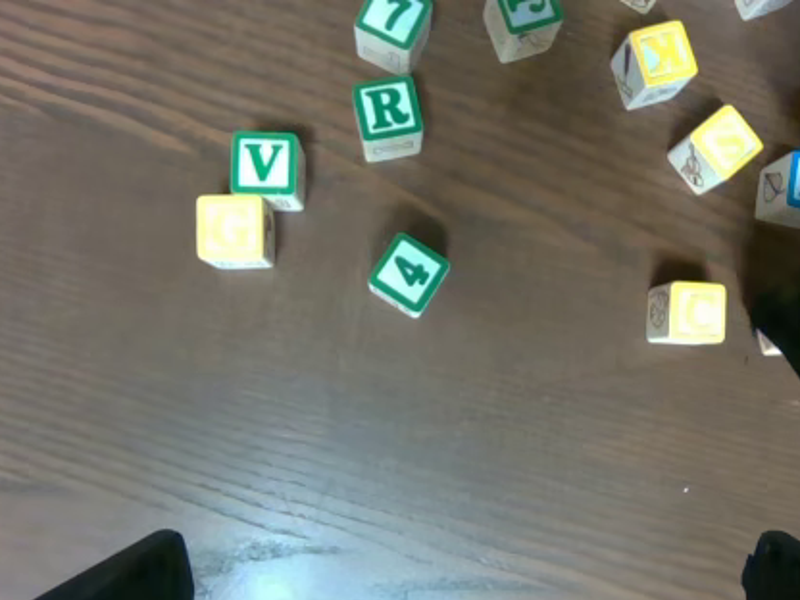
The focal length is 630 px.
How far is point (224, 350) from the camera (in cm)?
31.9
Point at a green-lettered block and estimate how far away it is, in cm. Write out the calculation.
Position in the image: (406, 279)
Edge pixels: (390, 303), (426, 246)
Span in the image = sqrt((426 - 390)^2 + (303 - 246)^2) = 67 px
True span: about 3.2 cm
Depth = focal length * true span / span in the image = 630 * 3.2 / 67 = 30.1 cm
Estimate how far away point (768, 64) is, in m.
0.35
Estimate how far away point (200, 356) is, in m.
0.32
